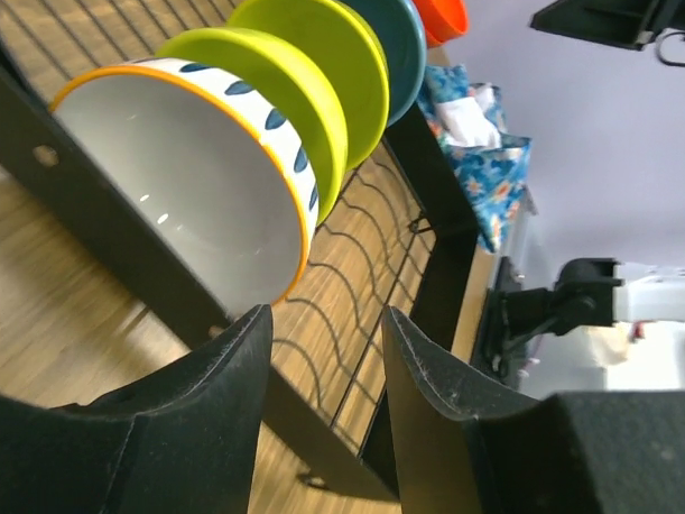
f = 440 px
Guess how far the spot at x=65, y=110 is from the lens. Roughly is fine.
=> 16 cm
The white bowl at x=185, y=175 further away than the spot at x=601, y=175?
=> No
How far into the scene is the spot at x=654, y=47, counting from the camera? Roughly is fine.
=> 60 cm
